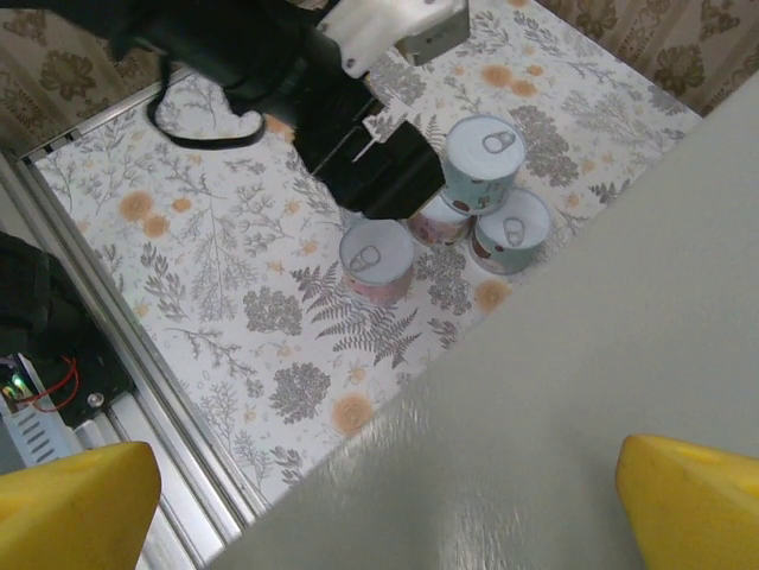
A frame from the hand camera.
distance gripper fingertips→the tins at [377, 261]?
Looks like 36.8 centimeters.
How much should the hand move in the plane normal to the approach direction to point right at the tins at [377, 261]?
Move 0.4 centimeters left and 10.1 centimeters down.
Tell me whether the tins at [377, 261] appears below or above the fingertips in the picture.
In the picture, the tins at [377, 261] is above the fingertips.
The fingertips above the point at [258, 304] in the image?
No.
